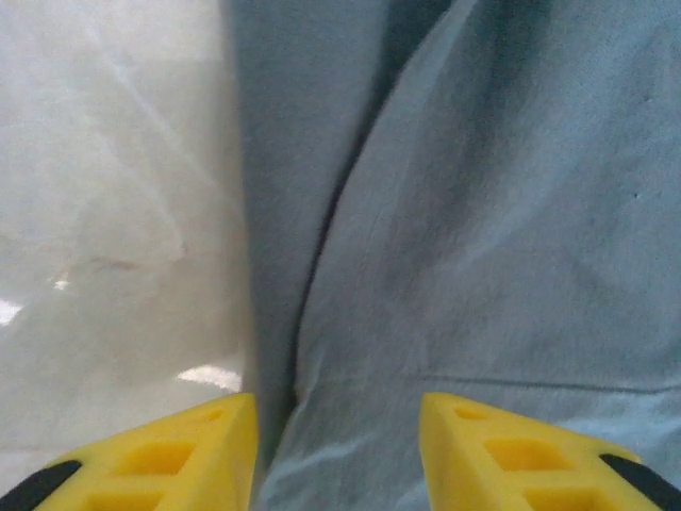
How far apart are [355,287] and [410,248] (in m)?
0.019

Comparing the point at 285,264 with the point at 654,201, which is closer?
the point at 285,264

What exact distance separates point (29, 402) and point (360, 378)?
8.3 cm

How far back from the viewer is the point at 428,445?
3.38 inches

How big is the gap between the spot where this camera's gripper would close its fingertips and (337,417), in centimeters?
3.4

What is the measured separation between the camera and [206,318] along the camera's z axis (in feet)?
0.337

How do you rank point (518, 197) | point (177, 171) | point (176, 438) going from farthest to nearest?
point (518, 197)
point (177, 171)
point (176, 438)

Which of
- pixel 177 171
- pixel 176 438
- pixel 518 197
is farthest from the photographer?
pixel 518 197

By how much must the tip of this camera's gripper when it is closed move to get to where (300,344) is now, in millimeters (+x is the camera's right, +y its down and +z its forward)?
(-10, -12, 20)

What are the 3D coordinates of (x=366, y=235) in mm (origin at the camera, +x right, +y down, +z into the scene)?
(8, -6, 111)

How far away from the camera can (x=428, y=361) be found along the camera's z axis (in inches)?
5.11

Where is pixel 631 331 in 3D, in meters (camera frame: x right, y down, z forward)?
(0.106, 0.027, 0.148)

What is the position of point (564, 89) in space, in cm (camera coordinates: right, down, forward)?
(6.3, -4.6, 11.4)

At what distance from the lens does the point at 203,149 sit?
0.301 feet

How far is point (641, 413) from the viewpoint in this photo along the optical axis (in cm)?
15.4

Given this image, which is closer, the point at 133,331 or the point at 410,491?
the point at 133,331

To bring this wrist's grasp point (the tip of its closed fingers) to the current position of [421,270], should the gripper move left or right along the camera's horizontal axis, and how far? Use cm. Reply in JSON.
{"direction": "right", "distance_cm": 2.4}

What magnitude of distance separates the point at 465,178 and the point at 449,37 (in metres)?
0.036

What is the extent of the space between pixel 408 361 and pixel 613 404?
0.281 ft

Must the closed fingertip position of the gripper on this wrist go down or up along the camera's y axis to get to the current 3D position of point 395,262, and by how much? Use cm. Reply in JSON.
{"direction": "up", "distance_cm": 3.4}

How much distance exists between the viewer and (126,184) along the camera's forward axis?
3.49 inches

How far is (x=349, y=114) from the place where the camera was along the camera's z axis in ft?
0.328

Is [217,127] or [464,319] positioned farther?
[464,319]

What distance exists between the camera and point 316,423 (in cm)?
12.2

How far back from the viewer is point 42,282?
8.8 cm

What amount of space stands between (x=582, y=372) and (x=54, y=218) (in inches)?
6.58

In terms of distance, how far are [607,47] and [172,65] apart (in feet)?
0.376
